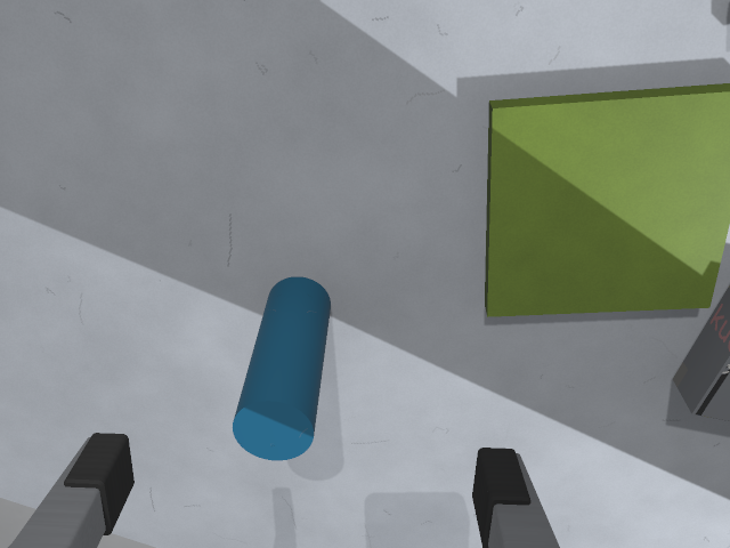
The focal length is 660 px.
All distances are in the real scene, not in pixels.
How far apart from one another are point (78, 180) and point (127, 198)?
0.02 meters

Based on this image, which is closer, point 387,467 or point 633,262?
point 633,262

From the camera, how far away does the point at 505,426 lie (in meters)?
0.33

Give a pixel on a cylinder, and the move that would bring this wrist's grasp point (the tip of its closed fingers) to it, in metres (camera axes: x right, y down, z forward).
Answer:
(284, 372), offset (-0.015, -0.006, 0.092)

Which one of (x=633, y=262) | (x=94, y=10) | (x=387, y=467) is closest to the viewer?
(x=94, y=10)

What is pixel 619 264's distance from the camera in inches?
10.44

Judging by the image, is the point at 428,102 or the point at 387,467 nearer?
the point at 428,102

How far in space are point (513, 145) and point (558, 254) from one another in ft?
0.16

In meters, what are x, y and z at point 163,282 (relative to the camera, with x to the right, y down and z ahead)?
(-0.088, 0.004, 0.287)

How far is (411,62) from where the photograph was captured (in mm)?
235

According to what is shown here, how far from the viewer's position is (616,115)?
234mm

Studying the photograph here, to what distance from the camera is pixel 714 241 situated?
0.848 feet

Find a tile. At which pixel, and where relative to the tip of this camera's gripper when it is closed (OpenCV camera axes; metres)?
(613, 198), offset (0.106, -0.069, 0.112)

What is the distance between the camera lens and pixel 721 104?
23.1cm

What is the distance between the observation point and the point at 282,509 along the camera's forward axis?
0.36 metres

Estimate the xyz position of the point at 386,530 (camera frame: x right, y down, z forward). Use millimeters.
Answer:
(12, 143, 369)

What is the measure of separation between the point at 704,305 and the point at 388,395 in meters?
0.14

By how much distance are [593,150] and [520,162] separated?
2.6cm

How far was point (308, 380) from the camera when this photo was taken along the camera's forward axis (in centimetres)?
23.4
